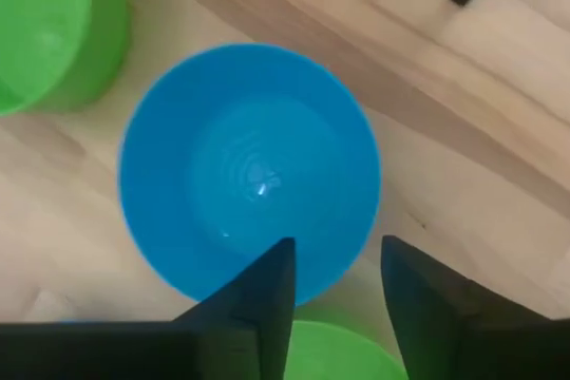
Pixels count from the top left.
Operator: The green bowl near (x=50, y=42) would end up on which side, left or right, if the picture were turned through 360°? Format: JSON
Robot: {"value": "left"}
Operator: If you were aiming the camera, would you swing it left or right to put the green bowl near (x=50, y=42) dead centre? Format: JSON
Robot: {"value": "left"}
